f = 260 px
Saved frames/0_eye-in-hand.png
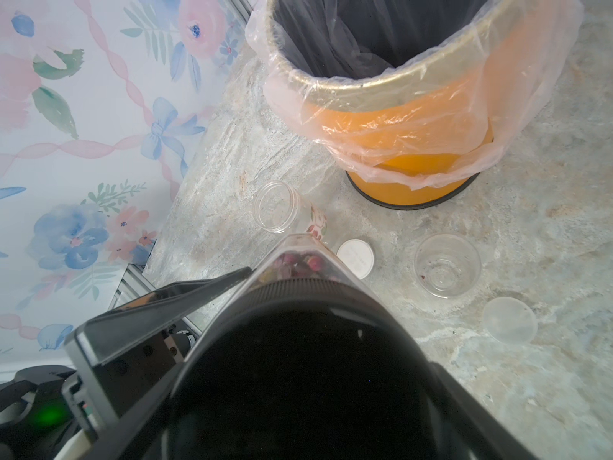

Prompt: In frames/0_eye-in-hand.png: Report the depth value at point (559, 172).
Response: 34.2 cm

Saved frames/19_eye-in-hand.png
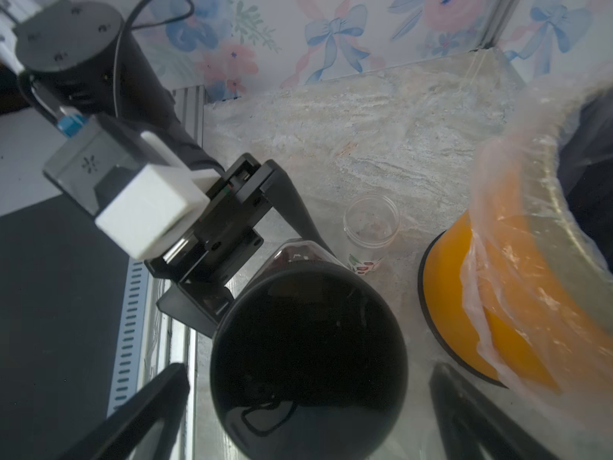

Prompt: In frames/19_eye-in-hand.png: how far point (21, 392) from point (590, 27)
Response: 106.2 cm

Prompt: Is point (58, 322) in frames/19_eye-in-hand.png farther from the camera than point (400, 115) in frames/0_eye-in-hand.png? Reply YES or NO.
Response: YES

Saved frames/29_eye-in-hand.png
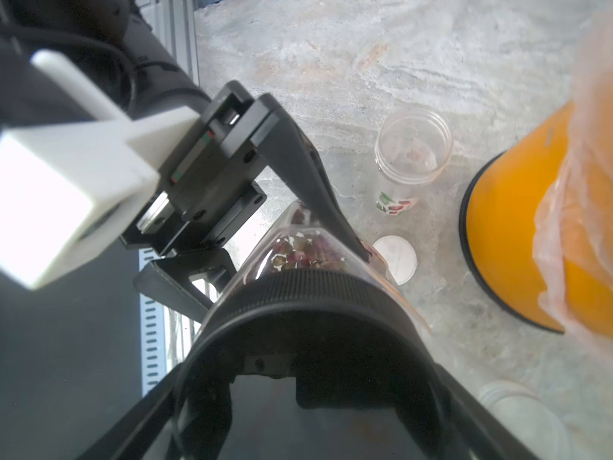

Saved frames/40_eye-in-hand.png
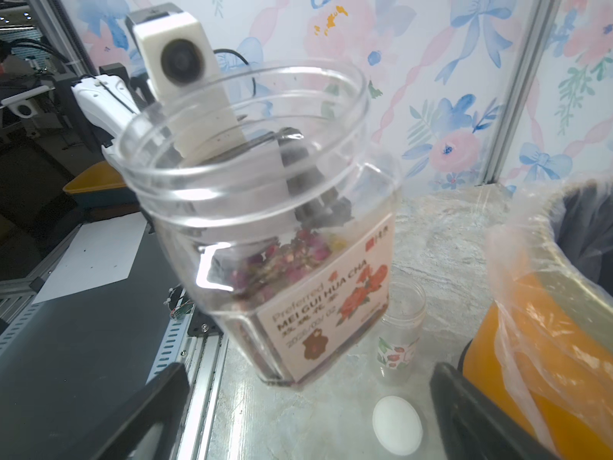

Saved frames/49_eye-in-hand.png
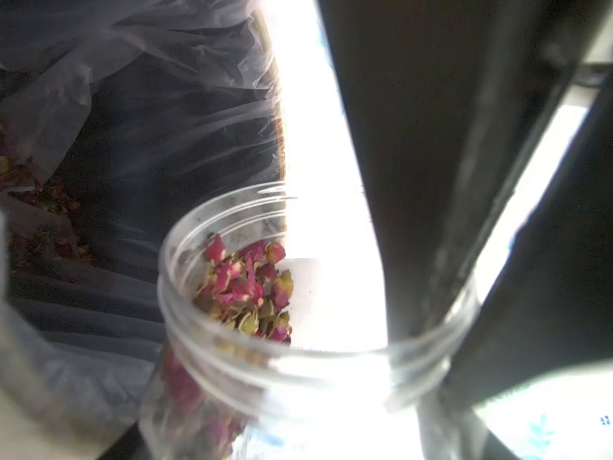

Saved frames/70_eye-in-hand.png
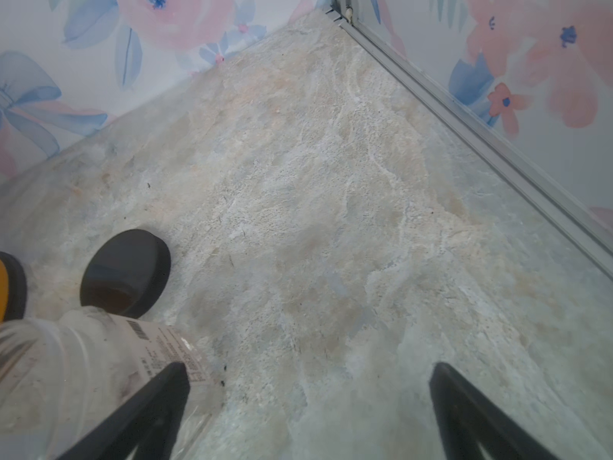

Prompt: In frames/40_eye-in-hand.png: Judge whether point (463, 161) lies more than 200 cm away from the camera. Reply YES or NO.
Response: NO

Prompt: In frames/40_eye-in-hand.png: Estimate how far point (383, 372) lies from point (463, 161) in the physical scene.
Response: 63.4 cm

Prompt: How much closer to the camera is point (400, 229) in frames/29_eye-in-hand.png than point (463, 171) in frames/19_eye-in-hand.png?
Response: 12.4 cm

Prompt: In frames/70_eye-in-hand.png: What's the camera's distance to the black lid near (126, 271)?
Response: 27.3 cm

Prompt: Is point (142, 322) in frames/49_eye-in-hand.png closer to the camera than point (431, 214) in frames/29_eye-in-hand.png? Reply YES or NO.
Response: YES

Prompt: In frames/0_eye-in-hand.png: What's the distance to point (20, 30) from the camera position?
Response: 43.6 cm

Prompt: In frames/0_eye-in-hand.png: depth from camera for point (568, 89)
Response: 35.7 cm

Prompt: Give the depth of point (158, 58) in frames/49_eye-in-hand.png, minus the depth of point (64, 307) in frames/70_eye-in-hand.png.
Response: -13.0 cm

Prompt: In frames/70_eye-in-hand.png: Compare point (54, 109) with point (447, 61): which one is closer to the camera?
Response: Point (447, 61)

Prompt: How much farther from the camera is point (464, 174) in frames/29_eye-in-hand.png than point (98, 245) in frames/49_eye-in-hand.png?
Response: 12.1 cm

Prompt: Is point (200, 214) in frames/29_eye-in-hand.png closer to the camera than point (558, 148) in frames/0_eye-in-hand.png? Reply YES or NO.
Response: YES

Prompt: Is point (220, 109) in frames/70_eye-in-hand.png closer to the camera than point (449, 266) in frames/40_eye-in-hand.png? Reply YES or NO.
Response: YES

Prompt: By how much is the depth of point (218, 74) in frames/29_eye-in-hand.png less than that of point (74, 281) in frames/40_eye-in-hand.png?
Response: 20.2 cm

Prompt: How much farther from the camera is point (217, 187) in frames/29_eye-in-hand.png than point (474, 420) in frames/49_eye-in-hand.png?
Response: 6.7 cm

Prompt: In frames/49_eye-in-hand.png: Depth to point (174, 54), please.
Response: 14.3 cm

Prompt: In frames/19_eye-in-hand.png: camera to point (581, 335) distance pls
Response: 15.7 cm

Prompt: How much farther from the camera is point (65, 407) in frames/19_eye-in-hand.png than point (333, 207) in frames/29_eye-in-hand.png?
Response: 25.9 cm

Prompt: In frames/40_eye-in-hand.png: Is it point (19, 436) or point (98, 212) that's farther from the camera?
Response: Point (98, 212)

